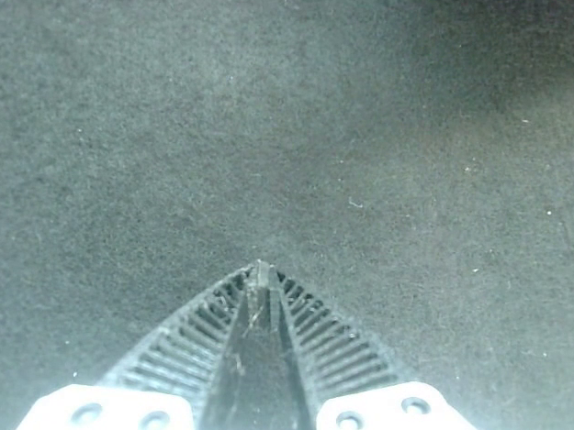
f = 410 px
Of pixel [60, 191] and pixel [140, 405], the more remote from the camera is pixel [60, 191].
As the crow flies, pixel [125, 88] to pixel [140, 405] is 13.0cm.
Between pixel [99, 228] and pixel [311, 377], the more distant from the lens is pixel [99, 228].
The estimated depth of pixel [125, 88] from the camera is 16.6cm.
From where the picture was taken, pixel [103, 238] is about 15.6cm away.
From pixel [60, 191] to pixel [103, 238] it is 2.5cm.
